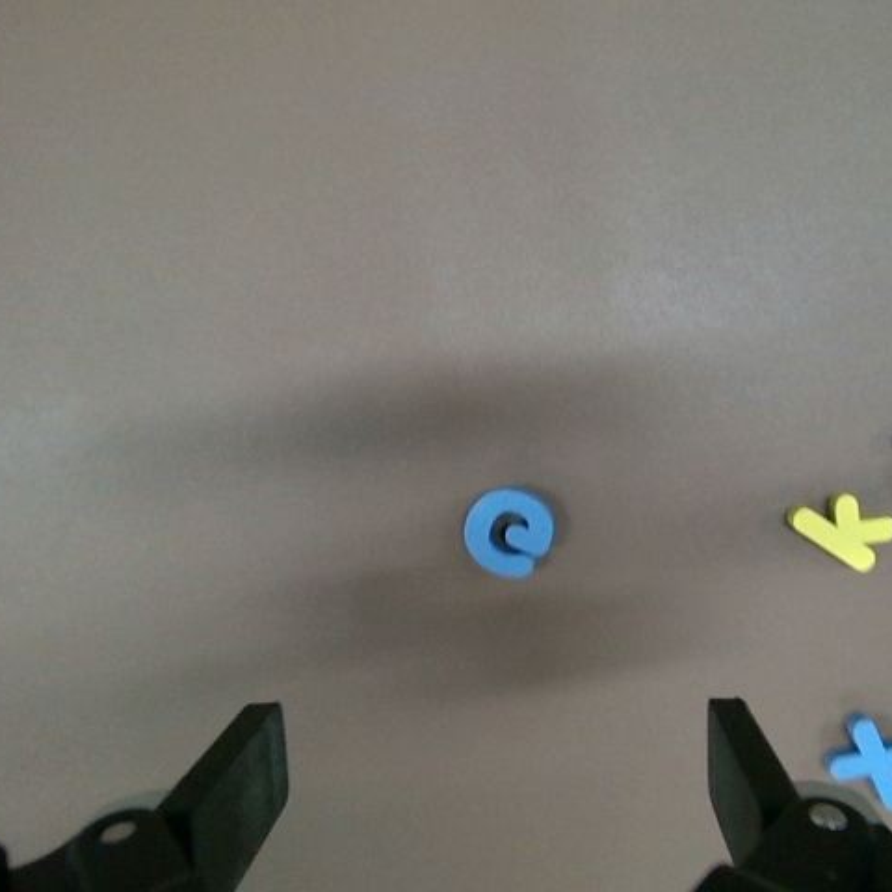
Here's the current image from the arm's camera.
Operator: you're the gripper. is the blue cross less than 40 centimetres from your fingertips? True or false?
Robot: True
